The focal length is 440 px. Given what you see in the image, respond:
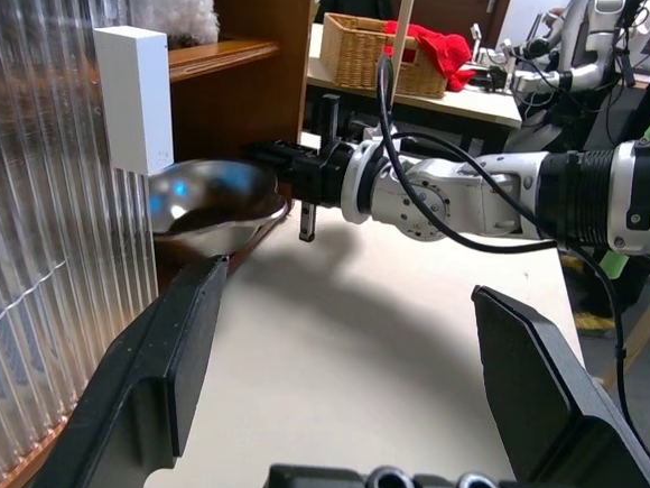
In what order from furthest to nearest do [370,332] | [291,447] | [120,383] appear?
[370,332] > [291,447] > [120,383]

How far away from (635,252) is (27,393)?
0.338 metres

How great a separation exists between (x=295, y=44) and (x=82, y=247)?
0.272 metres

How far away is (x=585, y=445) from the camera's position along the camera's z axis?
0.070 metres

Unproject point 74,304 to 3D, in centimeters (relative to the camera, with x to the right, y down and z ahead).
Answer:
(-11.6, 2.8, 20.2)

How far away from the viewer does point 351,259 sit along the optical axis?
433 millimetres

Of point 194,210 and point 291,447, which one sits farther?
point 194,210

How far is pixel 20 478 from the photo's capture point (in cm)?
20.2

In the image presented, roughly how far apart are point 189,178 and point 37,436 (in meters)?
0.238

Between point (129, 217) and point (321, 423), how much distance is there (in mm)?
167

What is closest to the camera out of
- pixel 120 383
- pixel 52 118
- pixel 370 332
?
pixel 120 383

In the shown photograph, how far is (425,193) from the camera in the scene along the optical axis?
1.086 feet

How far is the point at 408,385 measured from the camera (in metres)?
0.310

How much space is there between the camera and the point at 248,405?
0.278 metres

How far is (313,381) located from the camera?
0.303 metres

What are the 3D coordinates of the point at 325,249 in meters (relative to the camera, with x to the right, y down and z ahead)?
(0.001, 0.006, 0.444)

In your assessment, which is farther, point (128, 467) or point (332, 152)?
point (332, 152)

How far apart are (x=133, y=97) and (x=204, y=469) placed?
193mm

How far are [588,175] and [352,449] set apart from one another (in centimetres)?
22.1

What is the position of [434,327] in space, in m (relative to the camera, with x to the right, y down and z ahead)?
(0.090, 0.069, 0.364)

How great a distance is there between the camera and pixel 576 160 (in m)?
0.278

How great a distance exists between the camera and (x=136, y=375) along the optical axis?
67 millimetres

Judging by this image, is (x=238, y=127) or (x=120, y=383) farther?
(x=238, y=127)
